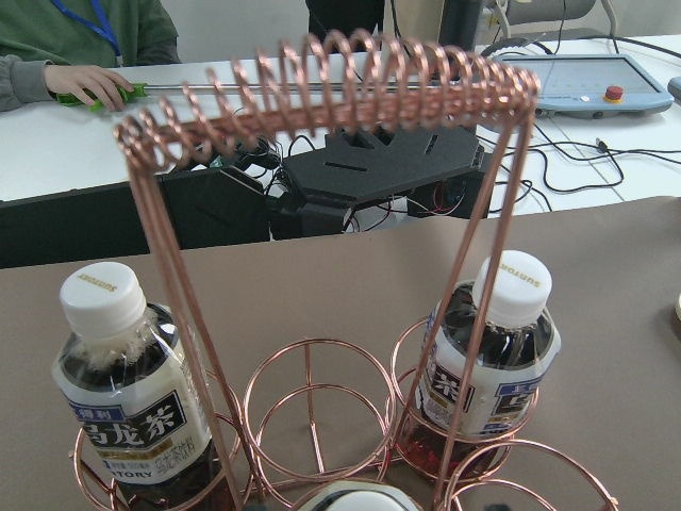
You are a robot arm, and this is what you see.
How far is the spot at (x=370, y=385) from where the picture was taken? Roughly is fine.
I'd say 0.41 m.
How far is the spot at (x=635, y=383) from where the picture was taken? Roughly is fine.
I'd say 0.42 m.
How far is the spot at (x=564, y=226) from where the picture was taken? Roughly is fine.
I'd say 0.56 m.
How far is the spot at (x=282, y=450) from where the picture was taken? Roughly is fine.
I'd say 0.38 m.
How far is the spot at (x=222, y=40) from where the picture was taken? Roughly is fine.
I'd say 2.12 m.
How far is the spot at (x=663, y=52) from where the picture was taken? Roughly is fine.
I'd say 1.13 m.
